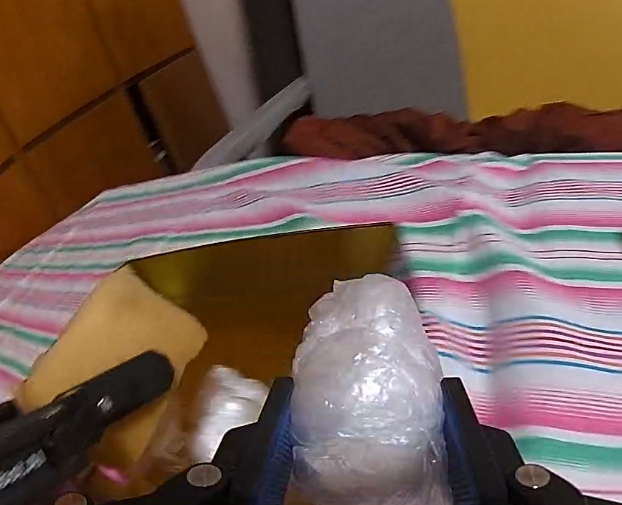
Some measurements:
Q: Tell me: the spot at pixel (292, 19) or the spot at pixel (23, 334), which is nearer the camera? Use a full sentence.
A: Of the spot at pixel (292, 19) and the spot at pixel (23, 334), the one in front from the camera's view is the spot at pixel (23, 334).
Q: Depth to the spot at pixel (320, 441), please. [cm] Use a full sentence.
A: The z-distance from the camera to the spot at pixel (320, 441) is 9.9 cm.
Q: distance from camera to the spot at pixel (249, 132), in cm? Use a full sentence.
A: The z-distance from the camera to the spot at pixel (249, 132) is 87.1 cm.
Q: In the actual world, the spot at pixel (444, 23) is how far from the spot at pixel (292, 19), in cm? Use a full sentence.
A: Going straight from the spot at pixel (444, 23) to the spot at pixel (292, 19) covers 43.5 cm.
